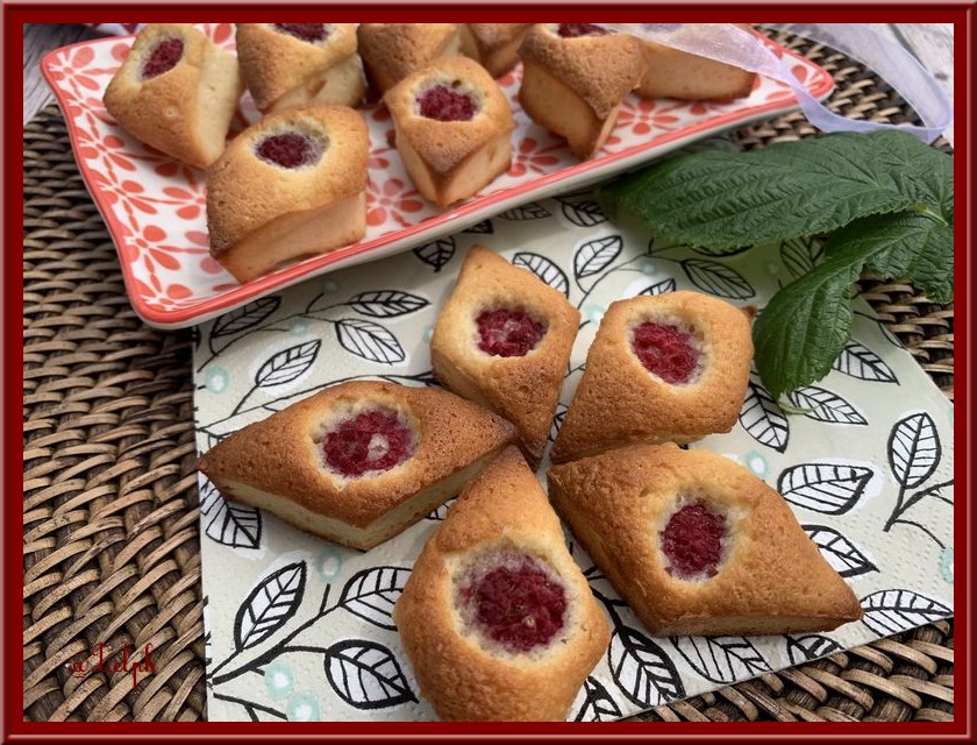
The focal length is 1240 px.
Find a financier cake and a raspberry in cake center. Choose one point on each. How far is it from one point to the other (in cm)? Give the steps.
Financier cake: at (357, 458), depth ≈ 27.2 cm
Raspberry in cake center: at (513, 601), depth ≈ 25.0 cm
Difference in the image plane ≈ 4.3 cm
Depth difference = 27.2 − 25.0 = 2.2 cm
Total distance = √(difference in the image plane² + depth difference²) = √(4.3² + 2.2²) = 4.8 cm
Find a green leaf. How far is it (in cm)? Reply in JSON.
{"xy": [787, 190], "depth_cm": 31.0}
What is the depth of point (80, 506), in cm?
28.0
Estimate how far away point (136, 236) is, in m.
0.315
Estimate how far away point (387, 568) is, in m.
0.270
